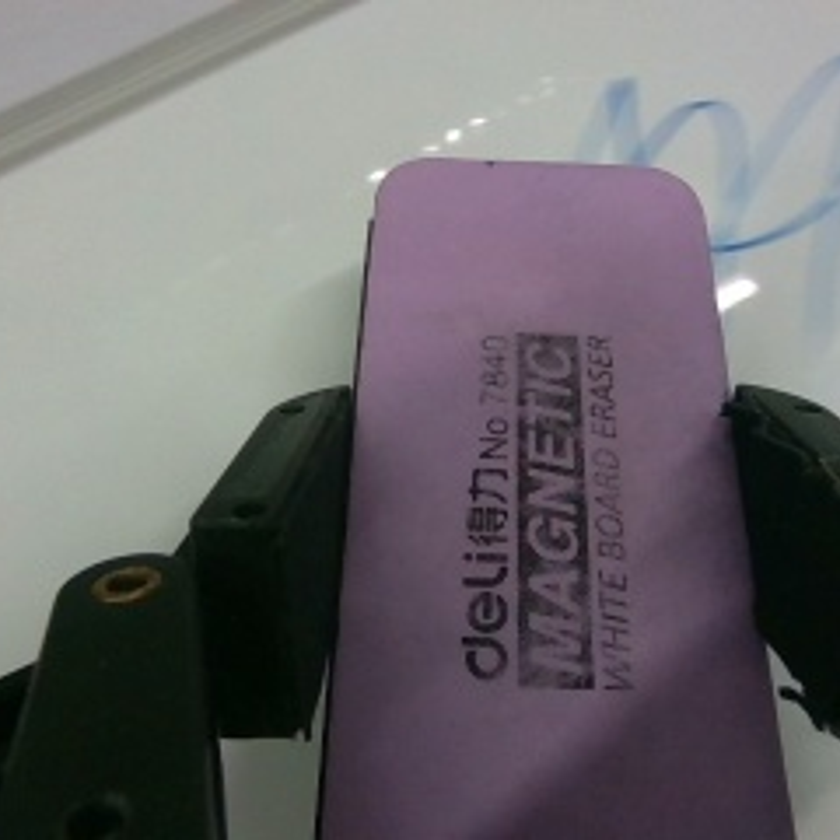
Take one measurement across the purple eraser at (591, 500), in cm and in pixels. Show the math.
Real span ≈ 4.4 cm
Edges: (351, 500), (736, 500)
Apparent span = 736 - 351 = 385 px
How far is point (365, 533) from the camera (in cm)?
8.3
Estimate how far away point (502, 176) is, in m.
0.105
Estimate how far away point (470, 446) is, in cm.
8.8
